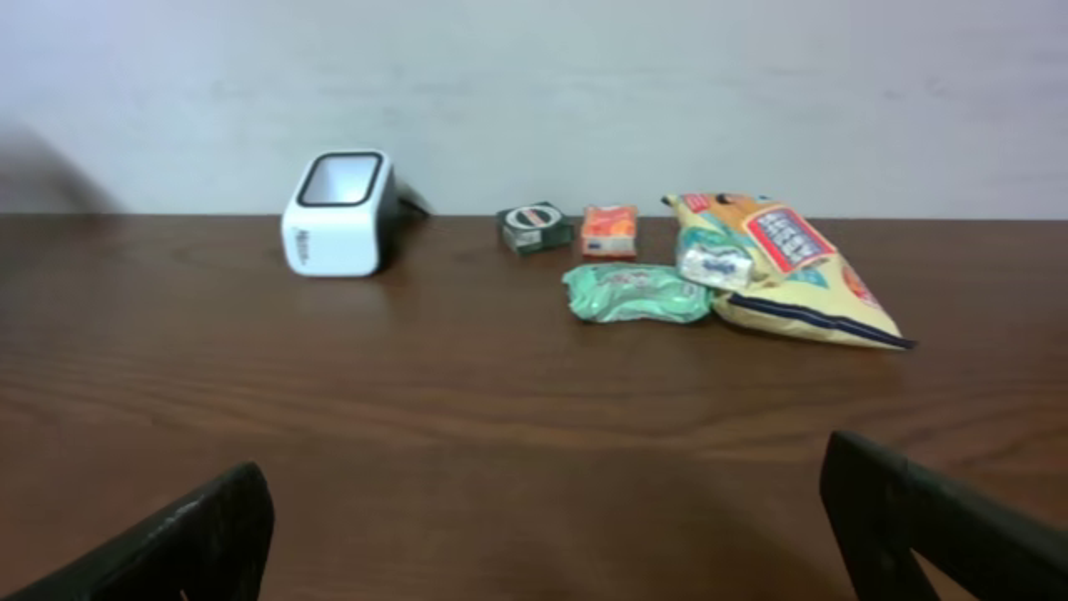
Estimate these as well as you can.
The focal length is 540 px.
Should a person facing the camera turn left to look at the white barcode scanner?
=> No
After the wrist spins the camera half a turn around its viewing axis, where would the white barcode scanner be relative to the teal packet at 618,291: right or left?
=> Right
